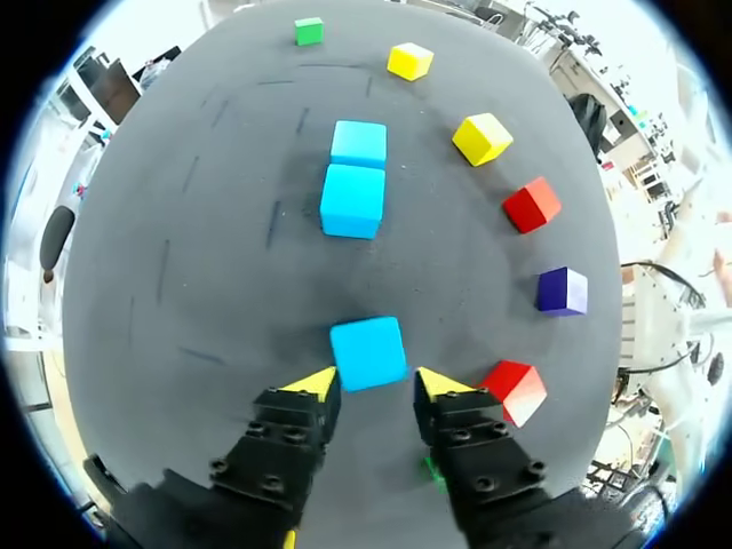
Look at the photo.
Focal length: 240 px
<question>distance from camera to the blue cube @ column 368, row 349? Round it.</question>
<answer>10 centimeters</answer>
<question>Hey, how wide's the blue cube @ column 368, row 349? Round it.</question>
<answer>3 centimeters</answer>
